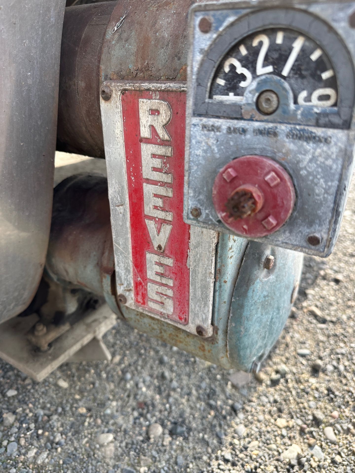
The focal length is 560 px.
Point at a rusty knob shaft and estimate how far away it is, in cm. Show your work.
Location: (244, 202)
Endpoints: (228, 212), (260, 190)
Span in the image = sqrt((260 - 228)**2 + (212 - 190)**2) = 39 px
True span ~ 3.0 cm
Distance from the camera = focal length * true span / span in the image = 560 * 3.0 / 39 = 43.1 cm
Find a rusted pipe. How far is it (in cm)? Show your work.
Location: (82, 78)
Endpoints: (78, 152), (86, 5)
Span in the image = sqrt((86 - 78)**2 + (152 - 5)**2) = 147 px
True span ~ 16.3 cm
Distance from the camera = focal length * true span / span in the image = 560 * 16.3 / 147 = 62.1 cm
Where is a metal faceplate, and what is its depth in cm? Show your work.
Location: (155, 206)
Endpoints: (133, 83), (176, 325)
Span in the image = sqrt((176 - 133)**2 + (325 - 83)**2) = 246 px
True span ~ 25.6 cm
Distance from the camera = focal length * true span / span in the image = 560 * 25.6 / 246 = 58.3 cm
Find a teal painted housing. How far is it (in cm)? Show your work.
Location: (236, 305)
Endpoints: (180, 347), (302, 255)
Span in the image = sqrt((302 - 180)**2 + (347 - 255)**2) = 153 px
True span ~ 17.0 cm
Distance from the camera = focal length * true span / span in the image = 560 * 17.0 / 153 = 62.2 cm
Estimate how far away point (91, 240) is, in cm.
71.0
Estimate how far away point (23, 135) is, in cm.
58.6
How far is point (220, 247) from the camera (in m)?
0.56
